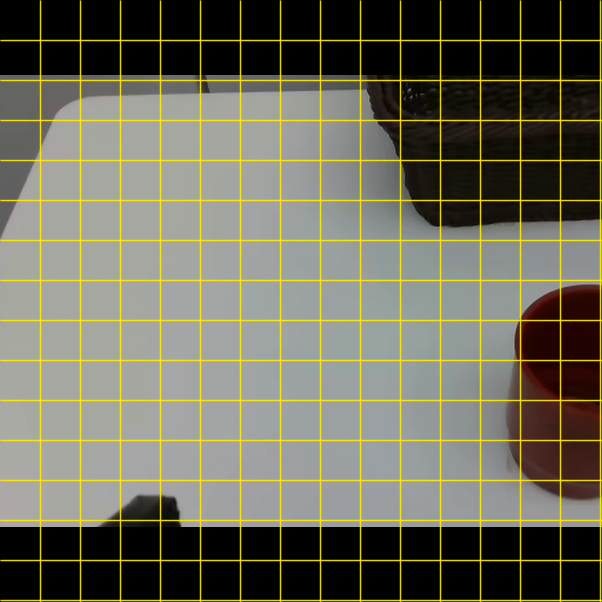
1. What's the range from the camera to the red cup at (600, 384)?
~17.4 inches
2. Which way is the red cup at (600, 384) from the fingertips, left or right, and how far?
right by 4.8 inches
